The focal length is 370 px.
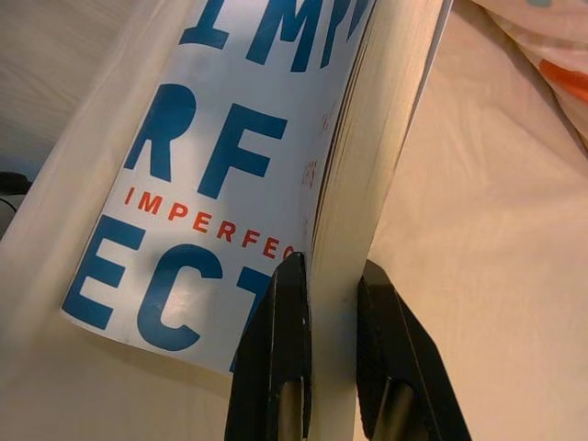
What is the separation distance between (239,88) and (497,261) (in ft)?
0.65

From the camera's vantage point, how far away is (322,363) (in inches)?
3.28

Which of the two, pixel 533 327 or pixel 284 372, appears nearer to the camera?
pixel 284 372

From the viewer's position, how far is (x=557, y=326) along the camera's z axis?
26.3 centimetres

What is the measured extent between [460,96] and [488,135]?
0.104 ft

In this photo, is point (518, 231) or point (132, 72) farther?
point (518, 231)

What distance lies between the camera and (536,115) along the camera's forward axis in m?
0.27

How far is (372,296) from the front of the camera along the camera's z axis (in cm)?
8.1

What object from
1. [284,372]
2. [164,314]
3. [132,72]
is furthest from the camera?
[132,72]

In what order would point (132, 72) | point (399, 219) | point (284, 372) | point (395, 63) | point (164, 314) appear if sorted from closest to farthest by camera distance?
point (284, 372) < point (395, 63) < point (164, 314) < point (132, 72) < point (399, 219)

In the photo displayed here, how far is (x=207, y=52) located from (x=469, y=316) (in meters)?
0.21

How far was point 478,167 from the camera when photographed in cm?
24.3

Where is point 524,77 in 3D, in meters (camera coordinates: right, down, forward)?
(0.165, -0.100, 0.273)

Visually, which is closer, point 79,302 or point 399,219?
point 79,302

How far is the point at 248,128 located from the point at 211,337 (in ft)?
0.26

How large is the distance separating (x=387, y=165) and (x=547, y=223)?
232 millimetres

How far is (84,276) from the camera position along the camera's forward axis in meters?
0.15

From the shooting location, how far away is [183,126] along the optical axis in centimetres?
14.3

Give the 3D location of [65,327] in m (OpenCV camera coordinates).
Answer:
(-0.087, 0.042, 0.143)

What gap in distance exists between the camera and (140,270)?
0.446 feet

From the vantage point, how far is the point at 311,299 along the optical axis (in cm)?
8.4

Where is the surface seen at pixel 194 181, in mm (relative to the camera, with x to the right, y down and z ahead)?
(-38, -13, 141)

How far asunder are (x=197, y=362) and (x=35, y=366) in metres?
0.06
